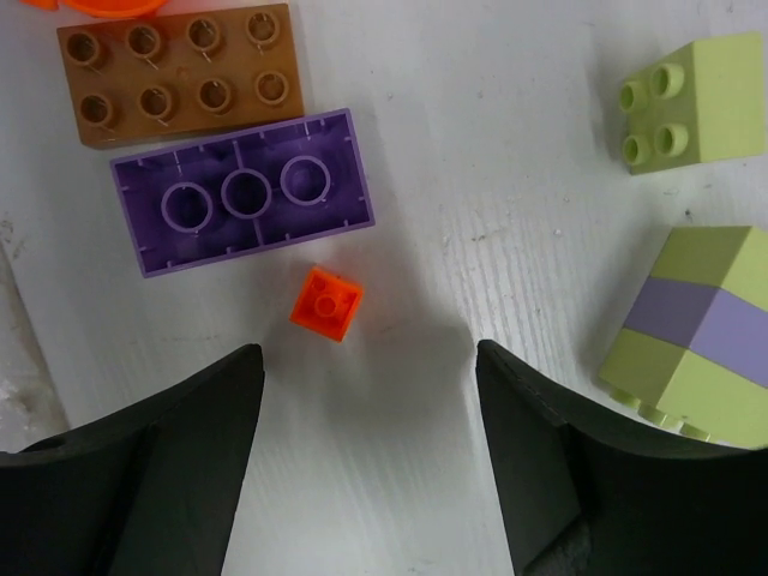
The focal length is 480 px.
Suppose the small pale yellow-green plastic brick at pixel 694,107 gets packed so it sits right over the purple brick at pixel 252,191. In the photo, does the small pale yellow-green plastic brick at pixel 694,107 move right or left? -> left
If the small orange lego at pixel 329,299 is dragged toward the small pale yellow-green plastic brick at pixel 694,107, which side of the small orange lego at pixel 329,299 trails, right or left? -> left
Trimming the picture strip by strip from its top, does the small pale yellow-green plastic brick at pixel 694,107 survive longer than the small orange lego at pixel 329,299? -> no
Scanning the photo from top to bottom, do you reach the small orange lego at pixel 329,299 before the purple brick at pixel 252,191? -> no
